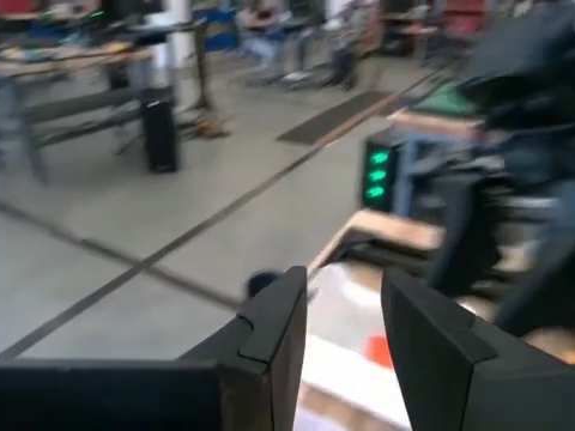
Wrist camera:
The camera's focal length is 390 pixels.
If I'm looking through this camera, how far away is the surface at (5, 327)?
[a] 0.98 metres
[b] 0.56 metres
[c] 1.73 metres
c
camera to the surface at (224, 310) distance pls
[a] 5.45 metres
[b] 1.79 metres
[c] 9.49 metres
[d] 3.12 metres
b
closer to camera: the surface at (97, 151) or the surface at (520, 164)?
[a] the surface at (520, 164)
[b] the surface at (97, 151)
a
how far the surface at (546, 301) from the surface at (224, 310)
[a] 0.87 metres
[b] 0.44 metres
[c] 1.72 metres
c
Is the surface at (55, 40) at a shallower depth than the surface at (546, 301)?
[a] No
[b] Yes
a
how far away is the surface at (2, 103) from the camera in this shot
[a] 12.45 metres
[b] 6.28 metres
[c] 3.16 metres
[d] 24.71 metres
c
